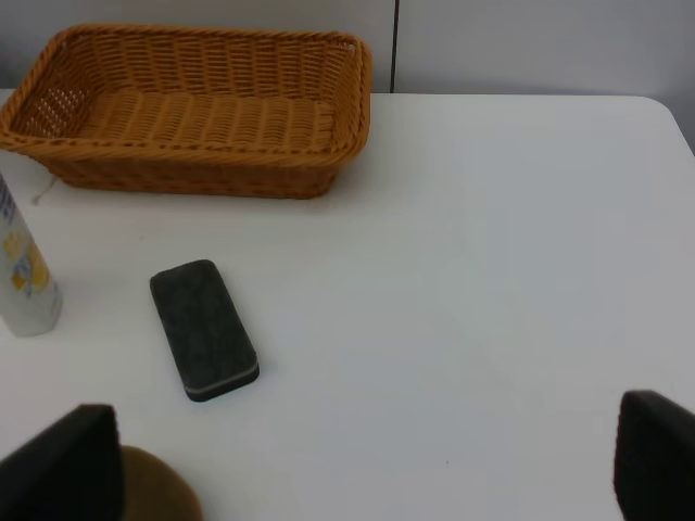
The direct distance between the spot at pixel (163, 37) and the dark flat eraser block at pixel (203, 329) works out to 32.1 centimeters.
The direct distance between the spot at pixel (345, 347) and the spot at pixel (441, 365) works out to 6.8 centimeters.
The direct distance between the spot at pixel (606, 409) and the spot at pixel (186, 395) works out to 27.5 centimeters.
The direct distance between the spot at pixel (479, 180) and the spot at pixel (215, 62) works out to 27.8 centimeters.
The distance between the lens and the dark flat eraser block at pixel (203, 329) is 44.6 centimeters.
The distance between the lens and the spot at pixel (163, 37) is 62.1 centimeters.
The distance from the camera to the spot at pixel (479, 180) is 59.3 centimeters.
